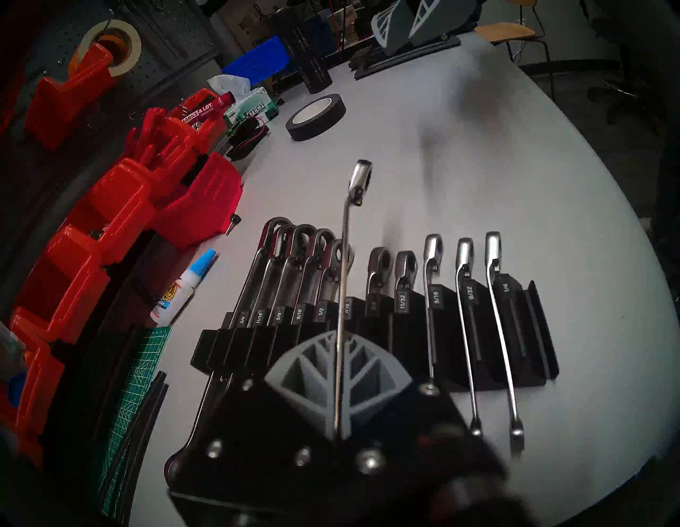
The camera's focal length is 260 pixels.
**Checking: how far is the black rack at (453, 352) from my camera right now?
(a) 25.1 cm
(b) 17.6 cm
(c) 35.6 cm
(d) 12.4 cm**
d

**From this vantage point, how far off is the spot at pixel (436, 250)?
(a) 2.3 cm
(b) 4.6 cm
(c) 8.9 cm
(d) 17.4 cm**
d

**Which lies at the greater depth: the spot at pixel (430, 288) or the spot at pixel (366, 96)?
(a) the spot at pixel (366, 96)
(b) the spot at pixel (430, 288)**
a

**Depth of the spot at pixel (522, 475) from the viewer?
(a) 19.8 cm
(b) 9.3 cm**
b

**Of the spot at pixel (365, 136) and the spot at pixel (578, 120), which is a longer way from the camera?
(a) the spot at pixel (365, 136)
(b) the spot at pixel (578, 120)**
b

